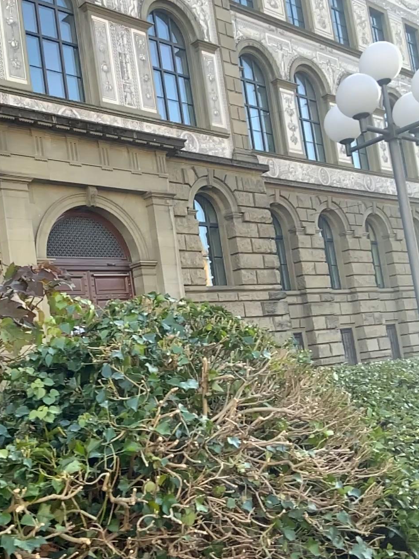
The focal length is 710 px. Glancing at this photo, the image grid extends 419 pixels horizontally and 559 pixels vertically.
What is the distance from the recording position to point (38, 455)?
237cm

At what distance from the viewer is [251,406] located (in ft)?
9.84

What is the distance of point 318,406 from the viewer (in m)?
3.24

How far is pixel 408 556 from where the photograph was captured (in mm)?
3264

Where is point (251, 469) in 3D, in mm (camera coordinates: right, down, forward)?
(162, 730, 2708)

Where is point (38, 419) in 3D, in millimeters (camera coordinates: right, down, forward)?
(-612, 501, 2510)

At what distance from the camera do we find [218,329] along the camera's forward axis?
3.32 meters

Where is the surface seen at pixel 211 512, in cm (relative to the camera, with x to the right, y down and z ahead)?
(1, 82, 247)

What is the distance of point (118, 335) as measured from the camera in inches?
113

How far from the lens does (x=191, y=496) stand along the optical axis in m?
2.44

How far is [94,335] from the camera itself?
2.94 m

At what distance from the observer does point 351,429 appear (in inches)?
130
